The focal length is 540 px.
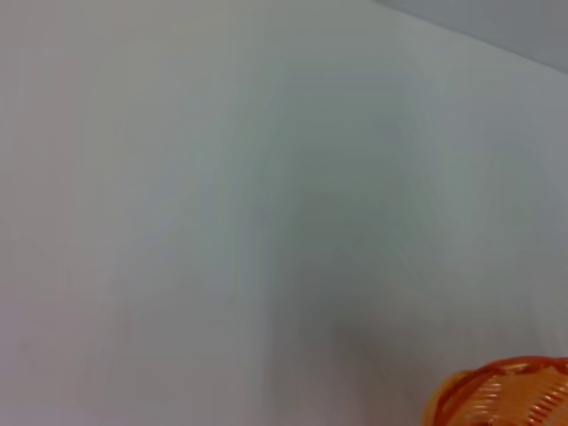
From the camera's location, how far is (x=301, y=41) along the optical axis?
31.9 centimetres

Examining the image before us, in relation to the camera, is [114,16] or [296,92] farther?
[296,92]

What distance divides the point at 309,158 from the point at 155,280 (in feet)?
0.36

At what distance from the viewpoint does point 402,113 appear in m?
0.34

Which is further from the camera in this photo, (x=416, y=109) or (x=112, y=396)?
(x=416, y=109)

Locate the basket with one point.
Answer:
(506,395)

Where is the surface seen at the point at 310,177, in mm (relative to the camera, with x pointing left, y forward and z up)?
(-17, 289, 21)

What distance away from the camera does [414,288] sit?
11.80 inches

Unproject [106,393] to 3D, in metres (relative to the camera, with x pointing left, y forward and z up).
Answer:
(0.065, 0.207, -0.068)

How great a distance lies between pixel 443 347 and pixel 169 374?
0.505 ft

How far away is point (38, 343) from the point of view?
202mm

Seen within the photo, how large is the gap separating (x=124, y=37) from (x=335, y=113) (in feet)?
0.40

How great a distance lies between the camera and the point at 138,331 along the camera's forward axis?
220mm

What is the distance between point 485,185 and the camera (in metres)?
0.36

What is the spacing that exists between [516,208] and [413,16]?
0.15 m

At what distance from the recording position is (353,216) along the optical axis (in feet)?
0.97

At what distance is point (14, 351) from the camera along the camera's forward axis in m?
0.20

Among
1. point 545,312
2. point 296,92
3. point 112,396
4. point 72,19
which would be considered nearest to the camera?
point 112,396
